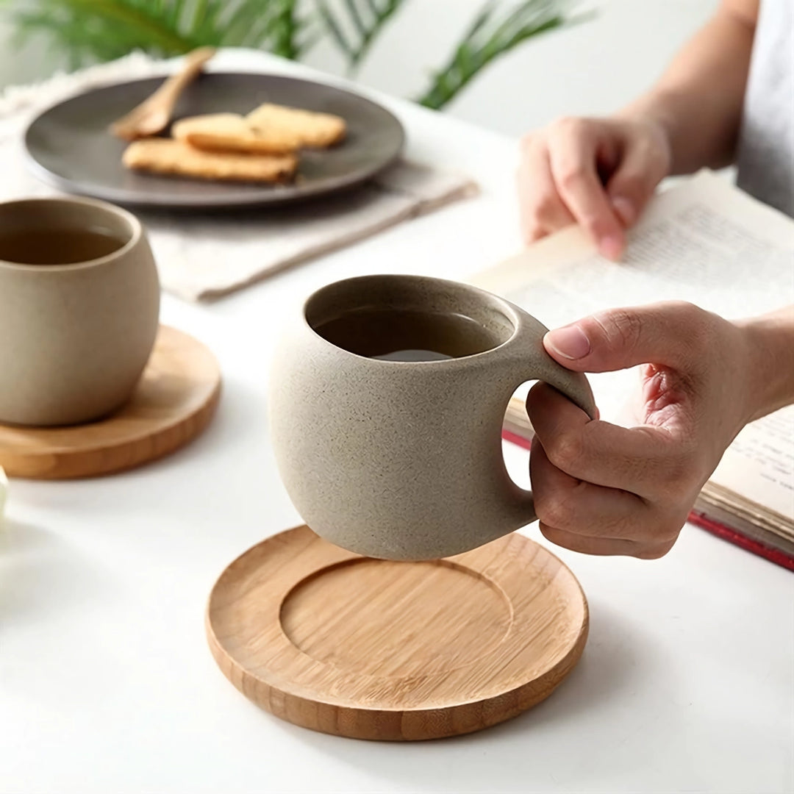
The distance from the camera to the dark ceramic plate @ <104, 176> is 0.988 meters.
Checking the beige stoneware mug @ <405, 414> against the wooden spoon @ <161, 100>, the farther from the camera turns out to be the wooden spoon.
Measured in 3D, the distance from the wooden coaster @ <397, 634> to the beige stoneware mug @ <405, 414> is 0.102 meters.
